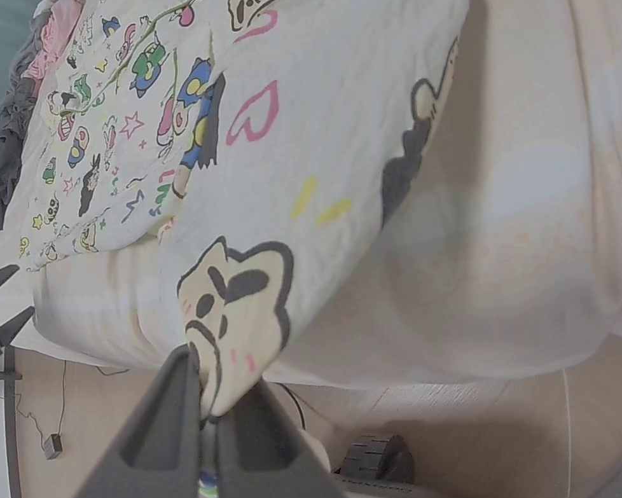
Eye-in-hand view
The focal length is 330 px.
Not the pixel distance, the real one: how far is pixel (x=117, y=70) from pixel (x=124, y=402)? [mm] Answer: 1105 millimeters
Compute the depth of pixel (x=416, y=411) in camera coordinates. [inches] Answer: 20.2 inches
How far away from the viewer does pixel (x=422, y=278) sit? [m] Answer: 0.109 meters
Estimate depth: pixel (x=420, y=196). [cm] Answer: 10.4 centimeters
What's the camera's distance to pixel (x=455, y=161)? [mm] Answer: 97 millimeters
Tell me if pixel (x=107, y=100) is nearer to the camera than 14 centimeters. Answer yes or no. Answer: no
